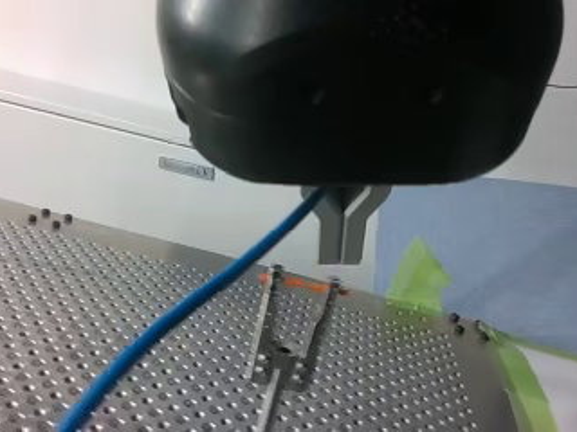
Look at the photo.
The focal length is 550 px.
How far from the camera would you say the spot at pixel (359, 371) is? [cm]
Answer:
approximately 51.3 cm
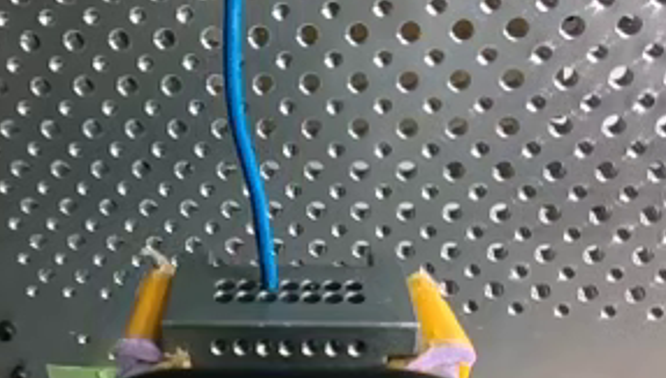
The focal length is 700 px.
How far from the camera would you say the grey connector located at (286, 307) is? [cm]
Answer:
approximately 11.3 cm
